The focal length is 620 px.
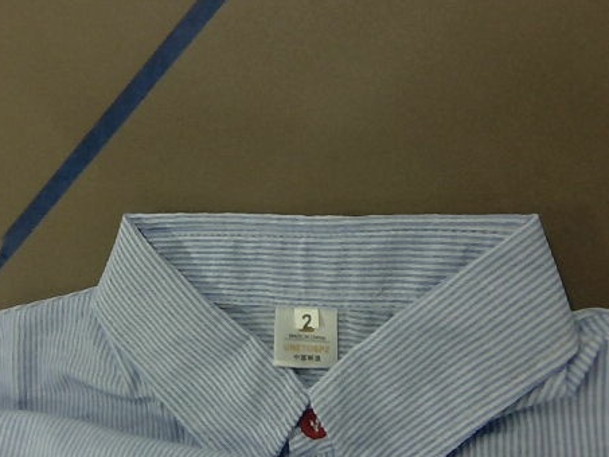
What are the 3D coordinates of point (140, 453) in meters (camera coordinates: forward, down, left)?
(0.241, 0.090, 0.065)

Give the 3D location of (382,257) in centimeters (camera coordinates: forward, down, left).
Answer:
(23.8, 1.1, -2.9)

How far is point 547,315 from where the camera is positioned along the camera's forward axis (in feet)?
0.723

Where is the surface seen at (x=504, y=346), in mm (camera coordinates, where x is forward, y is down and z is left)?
(224, 42, -71)

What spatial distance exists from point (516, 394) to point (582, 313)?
0.037 metres

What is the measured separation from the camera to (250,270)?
252 mm

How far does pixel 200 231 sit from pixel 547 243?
13.2cm

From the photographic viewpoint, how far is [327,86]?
0.249 metres

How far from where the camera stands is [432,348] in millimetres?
230

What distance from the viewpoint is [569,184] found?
228 mm

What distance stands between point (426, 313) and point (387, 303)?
16 millimetres

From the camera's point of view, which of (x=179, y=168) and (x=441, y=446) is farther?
(x=179, y=168)

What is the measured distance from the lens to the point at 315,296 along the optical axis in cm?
24.6

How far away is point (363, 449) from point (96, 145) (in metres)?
0.171

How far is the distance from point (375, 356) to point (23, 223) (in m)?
0.170

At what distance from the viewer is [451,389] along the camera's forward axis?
229 mm

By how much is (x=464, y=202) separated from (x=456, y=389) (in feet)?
0.226

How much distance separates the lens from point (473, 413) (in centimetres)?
22.6

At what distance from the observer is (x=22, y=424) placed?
0.860 feet

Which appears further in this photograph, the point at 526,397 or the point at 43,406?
the point at 43,406

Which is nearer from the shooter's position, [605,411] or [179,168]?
[605,411]
